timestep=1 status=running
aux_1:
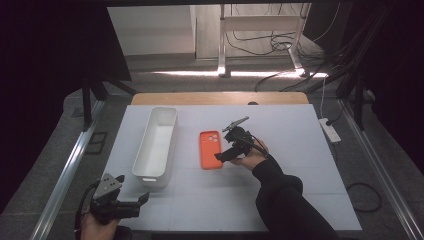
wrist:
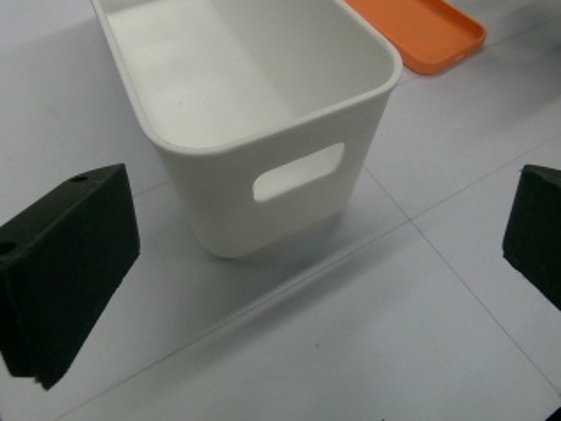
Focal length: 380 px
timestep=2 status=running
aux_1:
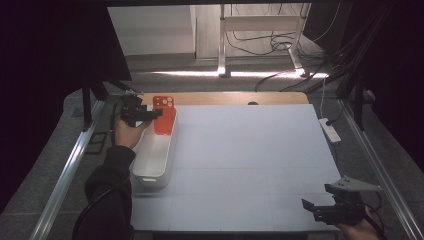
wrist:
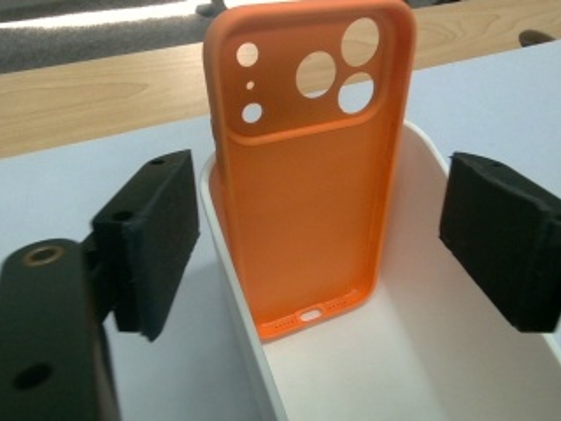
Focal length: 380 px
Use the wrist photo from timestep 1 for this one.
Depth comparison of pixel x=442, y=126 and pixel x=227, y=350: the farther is pixel x=442, y=126.
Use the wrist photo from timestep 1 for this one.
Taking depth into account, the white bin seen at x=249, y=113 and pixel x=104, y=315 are 6 inches apart.
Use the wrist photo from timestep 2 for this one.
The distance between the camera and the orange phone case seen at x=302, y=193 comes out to 6 inches.
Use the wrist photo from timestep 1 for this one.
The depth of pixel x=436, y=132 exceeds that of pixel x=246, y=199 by 4 inches.
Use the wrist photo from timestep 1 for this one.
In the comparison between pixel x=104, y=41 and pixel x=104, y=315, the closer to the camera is pixel x=104, y=315.
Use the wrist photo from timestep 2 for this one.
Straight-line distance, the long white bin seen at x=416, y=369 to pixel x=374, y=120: 5 inches.
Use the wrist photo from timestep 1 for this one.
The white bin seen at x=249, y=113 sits 10 inches from the camera.
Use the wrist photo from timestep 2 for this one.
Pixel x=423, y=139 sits 6 inches from the camera.
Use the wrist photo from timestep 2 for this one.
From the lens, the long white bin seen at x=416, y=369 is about 8 inches away.
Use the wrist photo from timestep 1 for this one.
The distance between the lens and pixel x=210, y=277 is 8 inches.
